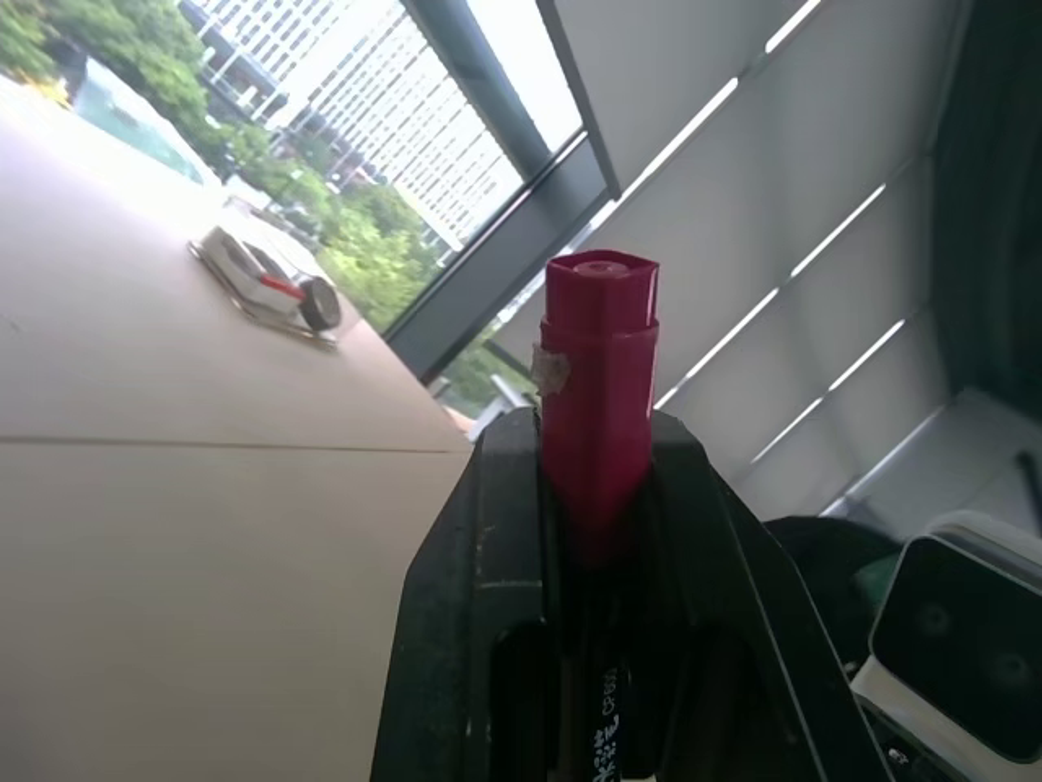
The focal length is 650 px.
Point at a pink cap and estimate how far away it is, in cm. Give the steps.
Position in the image: (598, 377)
Edges: (582, 557), (602, 252)
Apparent span = √((602 - 582)² + (557 - 252)²) = 306 px
Physical span ≈ 3.4 cm
Distance = focal length × physical span / apparent span = 650 × 3.4 / 306 = 7.2 cm
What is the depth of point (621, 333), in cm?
6.5
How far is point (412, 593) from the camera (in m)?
0.063
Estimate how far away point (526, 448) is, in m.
0.080
